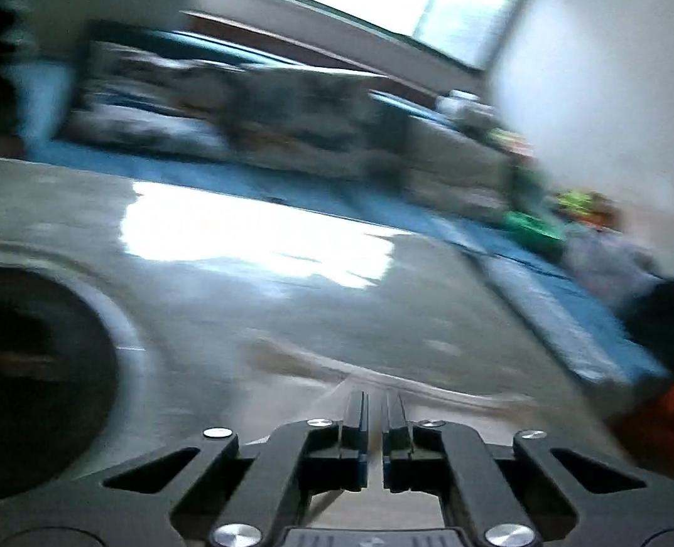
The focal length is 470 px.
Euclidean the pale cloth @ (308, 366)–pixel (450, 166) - 6.3 ft
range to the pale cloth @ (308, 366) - 1.2 ft
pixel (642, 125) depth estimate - 6.1 ft
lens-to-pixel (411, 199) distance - 6.6 ft
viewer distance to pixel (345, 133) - 6.2 ft
